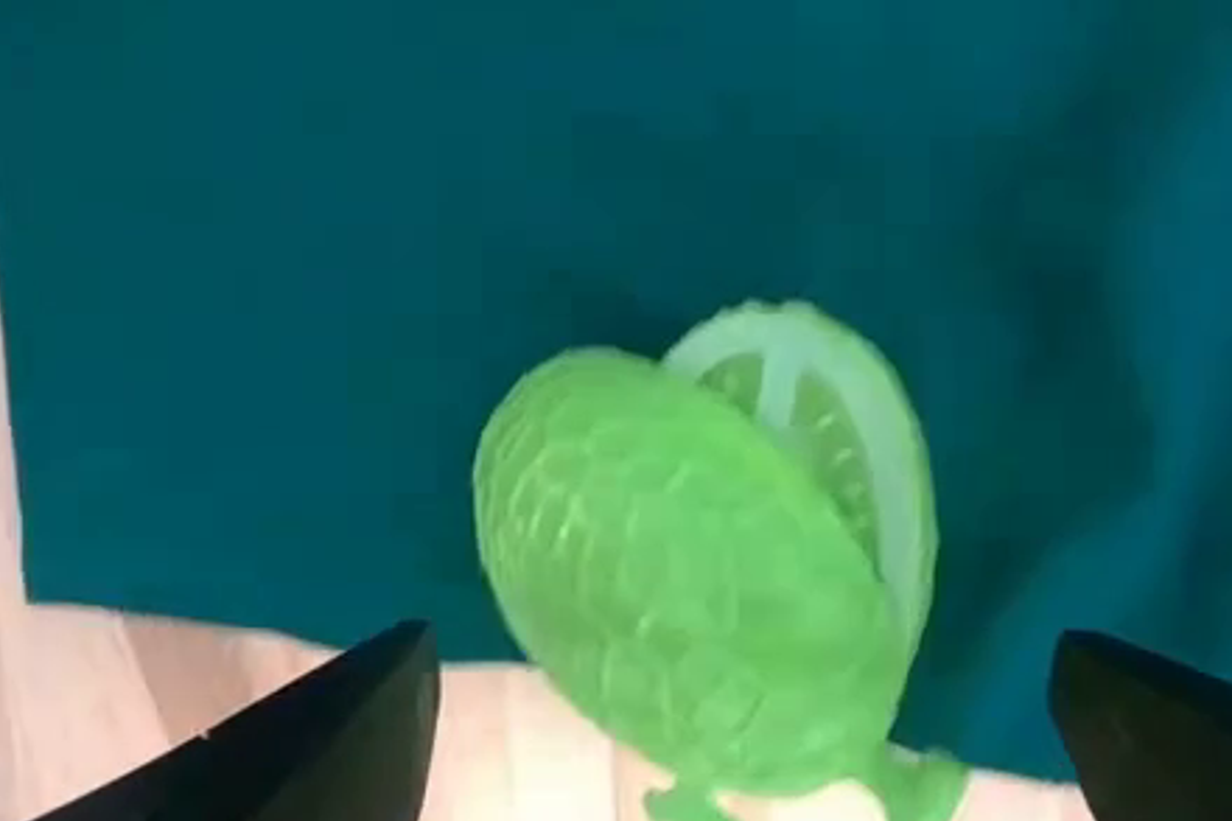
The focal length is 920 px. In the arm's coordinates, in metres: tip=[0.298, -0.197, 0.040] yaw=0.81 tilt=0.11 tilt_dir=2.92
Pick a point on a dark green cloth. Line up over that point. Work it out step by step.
Dark green cloth: pixel (603, 194)
Spot straight below the gripper: (740, 665)
Error right in the image ≈ -0.019 m
Error up in the image ≈ 0.055 m
Image right, in the arm's axes = (cos(yaw), sin(yaw)) = (cos(0.81), sin(0.81)) = (0.689, 0.724)
Image up, in the arm's axes = (-sin(yaw), cos(yaw)) = (-0.724, 0.689)
Move = error right * image right + error up * image up = -0.019 * (0.689, 0.724) + 0.055 * (-0.724, 0.689) = (-0.053, 0.024) m
Goal = tip + move = (0.298, -0.197) + (-0.053, 0.024) = (0.245, -0.173) m
Length of the move = sqrt((-0.053)^2 + 0.024^2) = 0.058 m
Already lined up (within 0.02 m)? 0.058 >= 0.02, so no
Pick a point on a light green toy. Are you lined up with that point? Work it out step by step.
Light green toy: pixel (704, 573)
Spot straight below the gripper: (740, 665)
Error right in the image ≈ -0.004 m
Error up in the image ≈ 0.011 m
Image right, in the arm's axes = (cos(yaw), sin(yaw)) = (cos(0.81), sin(0.81)) = (0.689, 0.724)
Image up, in the arm's axes = (-sin(yaw), cos(yaw)) = (-0.724, 0.689)
Move = error right * image right + error up * image up = -0.004 * (0.689, 0.724) + 0.011 * (-0.724, 0.689) = (-0.011, 0.005) m
Goal = tip + move = (0.298, -0.197) + (-0.011, 0.005) = (0.287, -0.192) m
Length of the move = sqrt((-0.011)^2 + 0.005^2) = 0.012 m
Lined up (within 0.02 m)? 0.012 < 0.02, so yes
